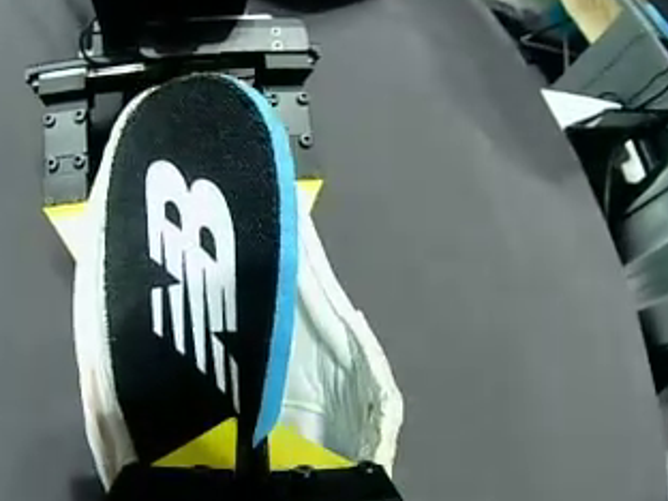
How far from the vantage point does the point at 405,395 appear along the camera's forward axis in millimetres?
236

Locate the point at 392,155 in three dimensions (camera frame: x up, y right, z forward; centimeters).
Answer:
(6.3, 4.0, 29.7)

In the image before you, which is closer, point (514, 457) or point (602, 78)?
point (514, 457)

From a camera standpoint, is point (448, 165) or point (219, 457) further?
point (448, 165)

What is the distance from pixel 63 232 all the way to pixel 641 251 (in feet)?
2.462

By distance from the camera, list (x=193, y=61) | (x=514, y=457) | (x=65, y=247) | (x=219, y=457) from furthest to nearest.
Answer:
(x=514, y=457) → (x=65, y=247) → (x=193, y=61) → (x=219, y=457)

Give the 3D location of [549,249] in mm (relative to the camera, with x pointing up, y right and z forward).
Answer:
(1, 164, 317)

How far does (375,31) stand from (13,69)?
28.0cm

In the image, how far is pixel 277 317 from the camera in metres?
0.105

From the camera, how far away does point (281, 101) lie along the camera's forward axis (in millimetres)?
197

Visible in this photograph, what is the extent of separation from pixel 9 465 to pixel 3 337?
6.4 cm

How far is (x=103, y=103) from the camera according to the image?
0.787 feet

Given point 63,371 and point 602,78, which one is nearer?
point 63,371

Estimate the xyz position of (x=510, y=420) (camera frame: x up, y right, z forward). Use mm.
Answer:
(-103, 112, 252)

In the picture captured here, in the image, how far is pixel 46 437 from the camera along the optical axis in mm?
166

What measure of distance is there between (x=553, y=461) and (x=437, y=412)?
10.2 centimetres

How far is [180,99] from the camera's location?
0.135 meters

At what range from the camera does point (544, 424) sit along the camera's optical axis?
259mm

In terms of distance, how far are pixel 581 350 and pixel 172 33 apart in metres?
0.325

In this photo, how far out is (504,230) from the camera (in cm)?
30.7

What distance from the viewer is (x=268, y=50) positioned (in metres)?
0.185

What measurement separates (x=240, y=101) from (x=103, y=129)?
155 mm

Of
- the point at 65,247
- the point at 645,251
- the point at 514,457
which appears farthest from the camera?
the point at 645,251
